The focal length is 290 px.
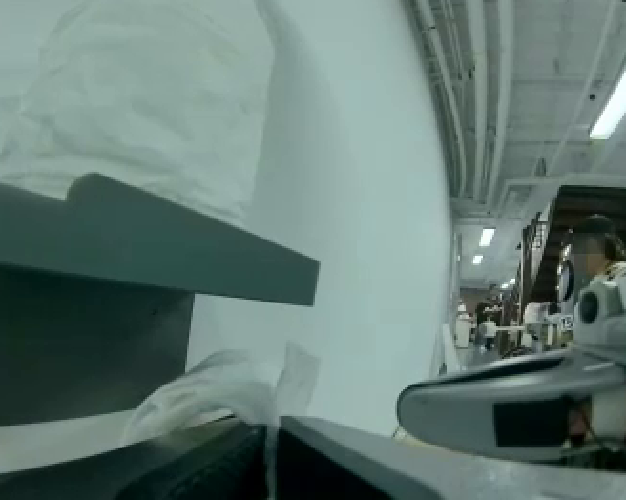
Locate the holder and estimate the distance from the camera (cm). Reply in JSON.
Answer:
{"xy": [23, 331], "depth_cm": 8.5}

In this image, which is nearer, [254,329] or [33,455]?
[33,455]

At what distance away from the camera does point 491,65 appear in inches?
62.21

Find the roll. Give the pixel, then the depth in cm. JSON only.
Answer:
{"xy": [149, 69], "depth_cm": 6.2}

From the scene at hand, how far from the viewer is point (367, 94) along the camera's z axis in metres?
0.53

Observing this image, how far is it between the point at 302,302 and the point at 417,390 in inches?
3.12

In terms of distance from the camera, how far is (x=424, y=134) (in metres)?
1.31

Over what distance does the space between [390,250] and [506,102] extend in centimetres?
192.0

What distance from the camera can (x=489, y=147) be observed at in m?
2.40

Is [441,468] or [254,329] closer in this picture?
[441,468]

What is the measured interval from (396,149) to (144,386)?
2.455 feet

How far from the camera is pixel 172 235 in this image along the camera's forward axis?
61 mm

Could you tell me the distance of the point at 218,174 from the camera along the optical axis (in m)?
0.08

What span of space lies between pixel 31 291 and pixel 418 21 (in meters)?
1.90

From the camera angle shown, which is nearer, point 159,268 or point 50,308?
point 159,268

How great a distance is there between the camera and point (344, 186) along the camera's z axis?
0.41 metres

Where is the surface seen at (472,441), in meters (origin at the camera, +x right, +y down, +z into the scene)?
(0.077, 0.086, 0.114)

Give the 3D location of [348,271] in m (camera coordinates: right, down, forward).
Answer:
(0.052, 0.032, 0.425)

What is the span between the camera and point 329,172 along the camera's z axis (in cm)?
36.2
